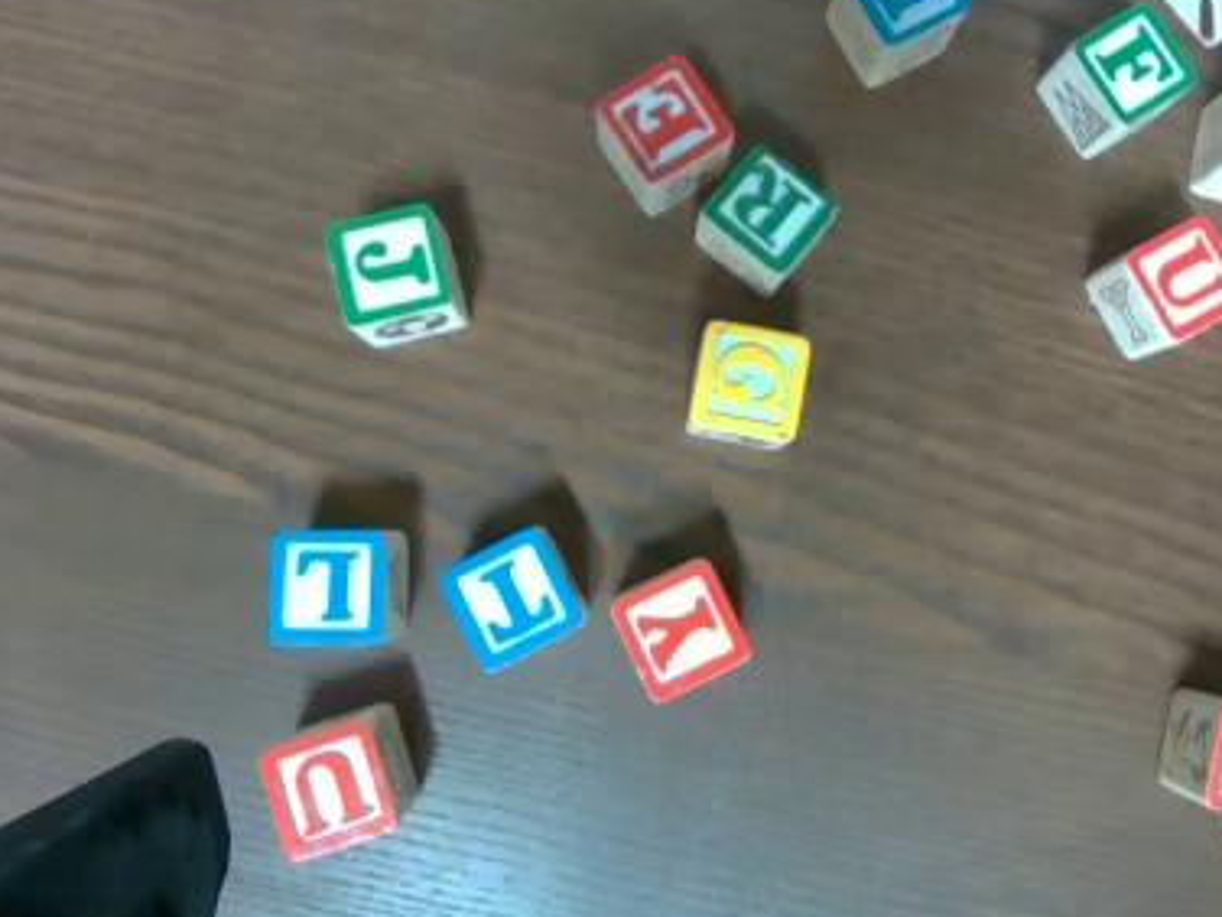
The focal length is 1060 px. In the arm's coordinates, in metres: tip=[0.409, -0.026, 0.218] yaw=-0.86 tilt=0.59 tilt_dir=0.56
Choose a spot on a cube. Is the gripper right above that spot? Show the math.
Cube: at (1119, 76)
Spot straight below the gripper: (642, 645)
Error right in the image ≈ 0.137 m
Error up in the image ≈ 0.166 m
Image right, in the arm's axes = (cos(yaw), sin(yaw)) = (cos(-0.86), sin(-0.86)) = (0.652, -0.758)
Image up, in the arm's axes = (-sin(yaw), cos(yaw)) = (0.758, 0.652)
Move = error right * image right + error up * image up = 0.137 * (0.652, -0.758) + 0.166 * (0.758, 0.652) = (0.215, 0.004) m
New position = tip + move = (0.409, -0.026) + (0.215, 0.004) = (0.624, -0.022) m
Length of the move = sqrt(0.215^2 + 0.004^2) = 0.215 m
Lined up (within 0.02 m)? 0.215 >= 0.02, so no
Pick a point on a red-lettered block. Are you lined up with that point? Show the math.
Red-lettered block: at (680, 625)
Spot straight below the gripper: (642, 645)
Error right in the image ≈ 0.011 m
Error up in the image ≈ 0.005 m
Image right, in the arm's axes = (cos(yaw), sin(yaw)) = (cos(-0.86), sin(-0.86)) = (0.652, -0.758)
Image up, in the arm's axes = (-sin(yaw), cos(yaw)) = (0.758, 0.652)
Move = error right * image right + error up * image up = 0.011 * (0.652, -0.758) + 0.005 * (0.758, 0.652) = (0.011, -0.005) m
New position = tip + move = (0.409, -0.026) + (0.011, -0.005) = (0.420, -0.031) m
Length of the move = sqrt(0.011^2 + (-0.005)^2) = 0.012 m
Lined up (within 0.02 m)? 0.012 < 0.02, so yes
